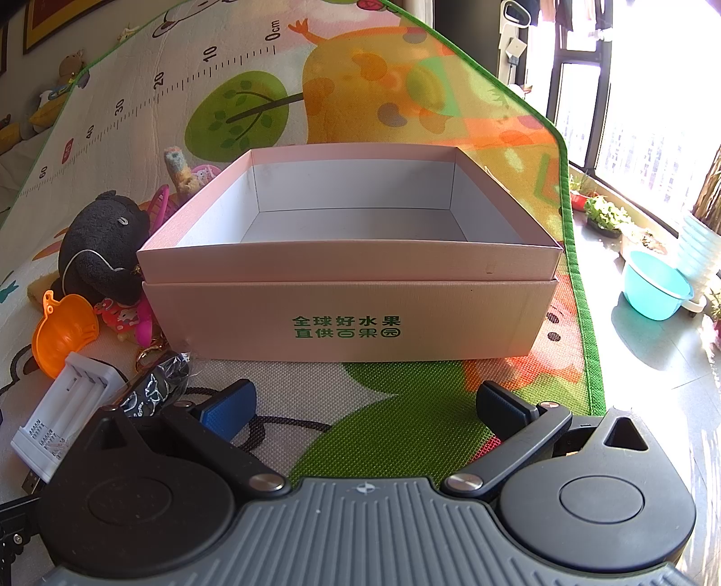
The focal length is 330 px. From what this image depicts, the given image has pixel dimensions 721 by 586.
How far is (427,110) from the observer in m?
0.370

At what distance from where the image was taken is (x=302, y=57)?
1.187 ft

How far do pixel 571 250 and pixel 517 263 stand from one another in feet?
0.596

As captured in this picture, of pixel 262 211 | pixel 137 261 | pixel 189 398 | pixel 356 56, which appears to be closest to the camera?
pixel 189 398

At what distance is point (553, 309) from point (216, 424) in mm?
214

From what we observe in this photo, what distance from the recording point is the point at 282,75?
0.365 m

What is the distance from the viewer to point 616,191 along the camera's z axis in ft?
5.830

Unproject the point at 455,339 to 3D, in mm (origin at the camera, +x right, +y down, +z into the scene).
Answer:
(44, 17, 159)

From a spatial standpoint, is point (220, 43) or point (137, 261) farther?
point (220, 43)

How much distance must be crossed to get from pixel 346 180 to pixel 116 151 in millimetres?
432

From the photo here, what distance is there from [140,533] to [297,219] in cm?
28.5

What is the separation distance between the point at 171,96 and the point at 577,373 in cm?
59.2

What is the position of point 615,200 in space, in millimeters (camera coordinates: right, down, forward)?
(1680, -692, 1721)

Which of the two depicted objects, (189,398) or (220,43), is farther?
(220,43)

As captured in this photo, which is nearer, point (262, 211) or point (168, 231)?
point (168, 231)

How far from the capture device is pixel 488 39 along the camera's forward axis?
0.741m

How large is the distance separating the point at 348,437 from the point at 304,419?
2.2 cm

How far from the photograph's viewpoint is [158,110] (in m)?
0.384

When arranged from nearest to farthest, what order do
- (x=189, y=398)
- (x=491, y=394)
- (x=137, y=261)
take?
(x=491, y=394), (x=189, y=398), (x=137, y=261)

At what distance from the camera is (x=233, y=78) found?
369 mm

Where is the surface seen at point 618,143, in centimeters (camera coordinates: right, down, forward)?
(184.6, -117.1, 171.8)

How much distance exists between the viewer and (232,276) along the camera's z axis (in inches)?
5.33

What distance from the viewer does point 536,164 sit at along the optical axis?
0.344 meters
